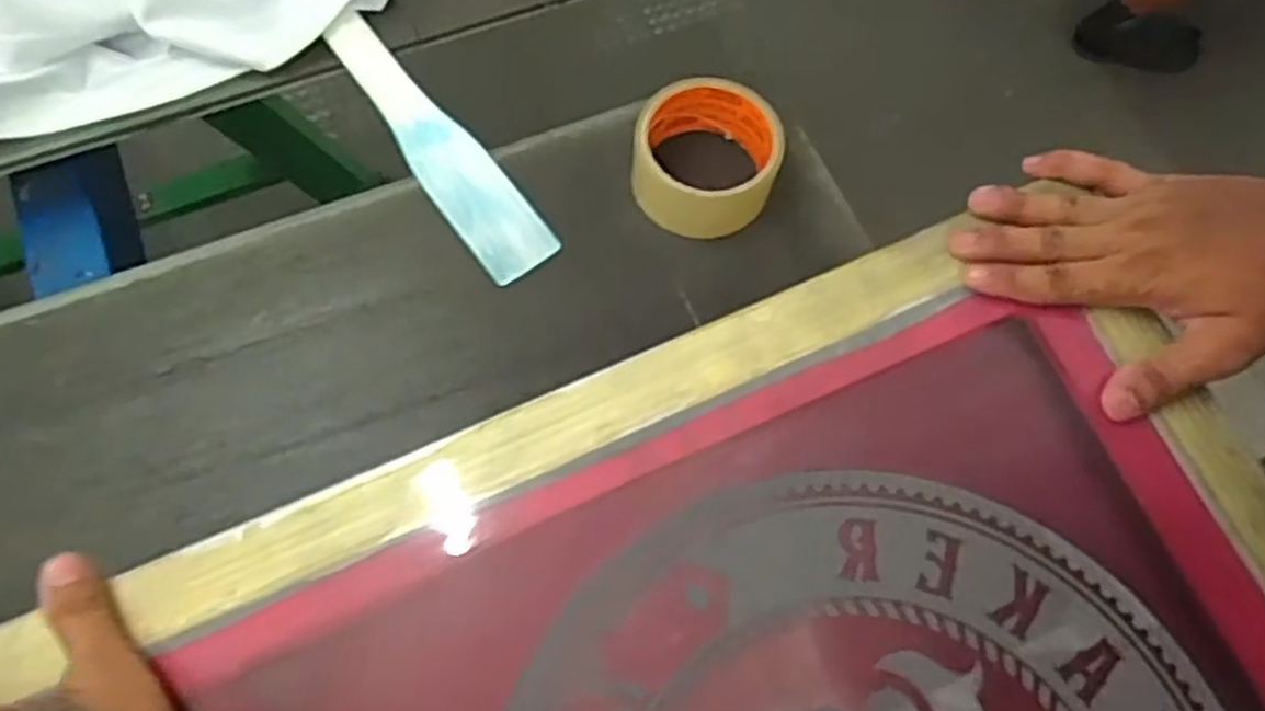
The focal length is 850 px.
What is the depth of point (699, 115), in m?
0.520
